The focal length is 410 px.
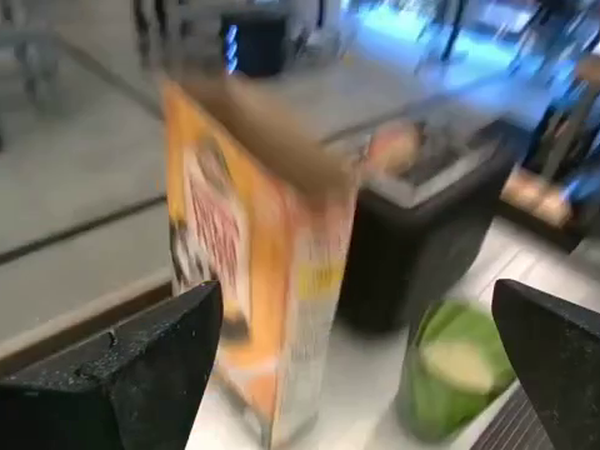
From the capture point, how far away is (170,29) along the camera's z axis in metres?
2.921

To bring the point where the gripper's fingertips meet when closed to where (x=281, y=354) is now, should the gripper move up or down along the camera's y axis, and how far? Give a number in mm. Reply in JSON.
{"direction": "down", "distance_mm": 62}

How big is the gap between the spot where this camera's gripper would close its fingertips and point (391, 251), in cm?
25.6

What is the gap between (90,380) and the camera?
58 mm

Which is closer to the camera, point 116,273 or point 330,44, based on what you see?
point 116,273

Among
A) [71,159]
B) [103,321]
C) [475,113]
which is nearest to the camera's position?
[103,321]

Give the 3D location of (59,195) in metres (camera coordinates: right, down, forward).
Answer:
(-1.155, -0.141, 2.003)

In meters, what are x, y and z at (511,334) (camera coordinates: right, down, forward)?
(0.051, 0.027, 0.095)

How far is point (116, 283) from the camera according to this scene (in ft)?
5.215

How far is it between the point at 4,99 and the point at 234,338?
3212 millimetres

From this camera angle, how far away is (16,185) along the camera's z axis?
2.043 meters

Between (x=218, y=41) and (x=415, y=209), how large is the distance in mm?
3281

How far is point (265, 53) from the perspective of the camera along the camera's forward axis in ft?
10.271

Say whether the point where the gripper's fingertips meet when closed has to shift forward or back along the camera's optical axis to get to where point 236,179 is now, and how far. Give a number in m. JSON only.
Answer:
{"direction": "forward", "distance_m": 0.120}

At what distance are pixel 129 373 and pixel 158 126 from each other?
2.772m

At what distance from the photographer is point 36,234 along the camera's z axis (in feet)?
5.846

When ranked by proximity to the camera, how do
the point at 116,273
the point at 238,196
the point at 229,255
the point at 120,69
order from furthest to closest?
the point at 120,69 → the point at 116,273 → the point at 229,255 → the point at 238,196

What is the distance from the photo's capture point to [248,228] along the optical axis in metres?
0.237

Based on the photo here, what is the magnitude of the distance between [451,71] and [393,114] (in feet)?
4.055

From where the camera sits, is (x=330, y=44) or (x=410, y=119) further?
(x=330, y=44)

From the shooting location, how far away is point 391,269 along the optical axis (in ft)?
1.201

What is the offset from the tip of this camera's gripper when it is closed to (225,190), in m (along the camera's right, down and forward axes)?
(-0.060, -0.041, 0.136)

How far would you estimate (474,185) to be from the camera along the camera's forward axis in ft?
1.268

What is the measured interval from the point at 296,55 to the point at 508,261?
10.982 ft

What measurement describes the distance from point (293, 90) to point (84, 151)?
1441mm

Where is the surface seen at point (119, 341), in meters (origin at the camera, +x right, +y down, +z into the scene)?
(-0.031, 0.020, 0.071)

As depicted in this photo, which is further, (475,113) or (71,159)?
(475,113)
